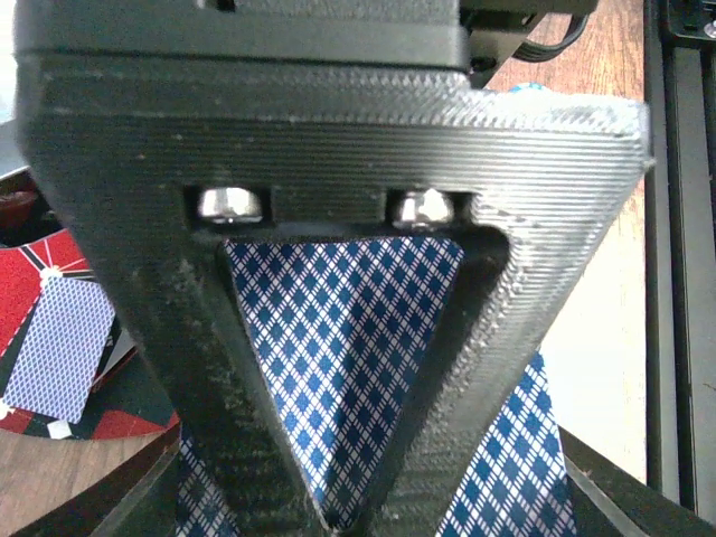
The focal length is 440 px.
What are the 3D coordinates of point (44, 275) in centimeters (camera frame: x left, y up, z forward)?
(22.3, -0.2, 30.4)

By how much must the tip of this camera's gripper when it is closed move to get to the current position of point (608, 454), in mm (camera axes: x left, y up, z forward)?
(-144, -73, 160)

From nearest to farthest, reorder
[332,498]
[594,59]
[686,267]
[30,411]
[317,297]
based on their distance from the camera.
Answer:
[332,498] → [317,297] → [30,411] → [686,267] → [594,59]

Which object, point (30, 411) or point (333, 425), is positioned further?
point (30, 411)

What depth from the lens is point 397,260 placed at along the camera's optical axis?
0.081m

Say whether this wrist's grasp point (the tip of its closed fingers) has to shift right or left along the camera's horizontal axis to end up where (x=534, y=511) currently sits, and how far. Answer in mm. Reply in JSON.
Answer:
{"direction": "right", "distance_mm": 26}

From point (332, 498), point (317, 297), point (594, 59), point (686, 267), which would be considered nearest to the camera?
point (332, 498)

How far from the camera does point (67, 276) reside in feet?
0.993

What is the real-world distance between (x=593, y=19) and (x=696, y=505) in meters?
0.376

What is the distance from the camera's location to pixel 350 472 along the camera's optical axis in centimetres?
6.8

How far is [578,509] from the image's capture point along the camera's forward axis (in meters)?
0.065

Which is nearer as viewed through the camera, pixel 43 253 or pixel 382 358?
pixel 382 358

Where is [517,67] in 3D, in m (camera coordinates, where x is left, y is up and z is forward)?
(-0.129, 0.170, 0.361)

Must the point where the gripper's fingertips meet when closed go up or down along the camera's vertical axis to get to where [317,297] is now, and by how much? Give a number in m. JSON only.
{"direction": "up", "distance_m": 0.030}

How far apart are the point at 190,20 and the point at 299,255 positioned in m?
0.045

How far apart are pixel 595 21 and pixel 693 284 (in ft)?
0.798

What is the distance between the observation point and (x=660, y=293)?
289mm

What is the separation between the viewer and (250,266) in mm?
82

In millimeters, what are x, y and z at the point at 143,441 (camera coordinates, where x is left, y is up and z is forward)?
(133, -103, 264)

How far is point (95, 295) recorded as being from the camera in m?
0.280

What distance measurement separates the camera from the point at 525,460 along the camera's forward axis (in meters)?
0.070

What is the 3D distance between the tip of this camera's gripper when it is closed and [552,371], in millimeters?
215

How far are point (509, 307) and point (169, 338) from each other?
41mm

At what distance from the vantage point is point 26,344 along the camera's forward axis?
281 mm

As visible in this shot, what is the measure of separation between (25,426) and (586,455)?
32.1cm

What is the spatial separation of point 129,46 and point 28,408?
0.310m

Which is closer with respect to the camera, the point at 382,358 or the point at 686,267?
the point at 382,358
